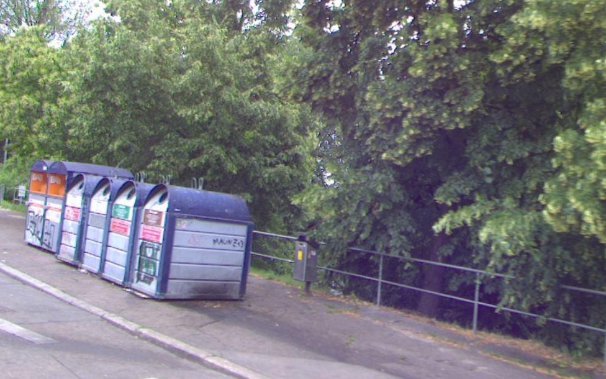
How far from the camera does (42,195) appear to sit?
14.4 metres

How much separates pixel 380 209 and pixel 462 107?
2205 millimetres

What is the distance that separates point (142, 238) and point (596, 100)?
689cm

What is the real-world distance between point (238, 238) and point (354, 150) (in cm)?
304

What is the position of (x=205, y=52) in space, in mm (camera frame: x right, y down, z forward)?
(-2157, -2963, 14425)

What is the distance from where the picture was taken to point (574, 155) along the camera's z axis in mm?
6645

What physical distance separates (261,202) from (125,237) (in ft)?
29.3

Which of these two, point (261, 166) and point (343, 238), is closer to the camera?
point (343, 238)

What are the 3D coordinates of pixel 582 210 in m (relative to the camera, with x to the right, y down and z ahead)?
(2.87, 0.20, 6.00)

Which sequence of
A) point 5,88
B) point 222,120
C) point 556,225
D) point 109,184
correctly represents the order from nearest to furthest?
point 556,225
point 109,184
point 222,120
point 5,88

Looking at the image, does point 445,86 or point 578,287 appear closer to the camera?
point 578,287

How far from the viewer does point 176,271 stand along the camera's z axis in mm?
9467

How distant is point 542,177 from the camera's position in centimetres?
826

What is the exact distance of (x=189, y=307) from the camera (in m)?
9.23

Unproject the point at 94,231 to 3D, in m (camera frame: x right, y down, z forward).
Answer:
(-3.67, 0.73, 11.49)

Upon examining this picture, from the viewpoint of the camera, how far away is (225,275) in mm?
9981

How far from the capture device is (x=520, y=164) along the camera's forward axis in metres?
8.63

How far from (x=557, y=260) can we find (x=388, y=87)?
3.46 m

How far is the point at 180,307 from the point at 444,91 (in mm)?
4916

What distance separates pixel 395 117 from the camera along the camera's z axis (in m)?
9.18

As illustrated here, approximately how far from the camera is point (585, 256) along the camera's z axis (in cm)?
696

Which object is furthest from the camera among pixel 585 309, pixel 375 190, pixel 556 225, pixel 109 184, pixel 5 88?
pixel 5 88
